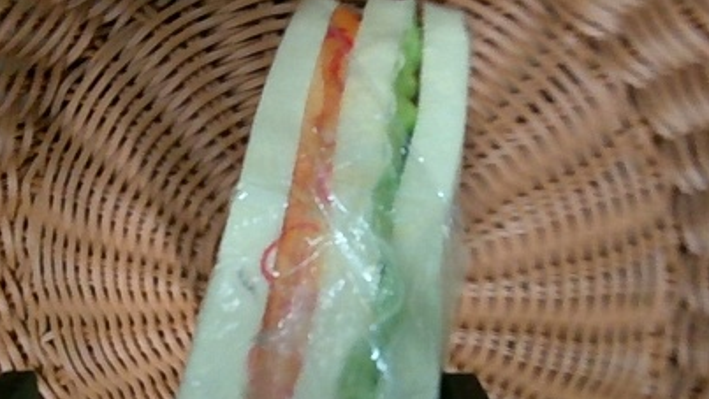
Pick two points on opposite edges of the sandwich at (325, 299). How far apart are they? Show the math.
True size ~ 5.2 cm
Edge pixels: (216, 272), (448, 330)
Size in the image = sqrt((448 - 216)**2 + (330 - 272)**2) = 239 px
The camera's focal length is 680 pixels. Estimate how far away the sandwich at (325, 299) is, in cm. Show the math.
Depth = focal length * true size / size in the image = 680 * 5.2 / 239 = 14.8 cm
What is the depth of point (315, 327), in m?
0.141
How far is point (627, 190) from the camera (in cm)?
20.1
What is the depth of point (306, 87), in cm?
17.8
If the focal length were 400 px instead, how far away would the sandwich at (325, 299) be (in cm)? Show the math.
Depth = focal length * true size / size in the image = 400 * 5.2 / 239 = 8.7 cm
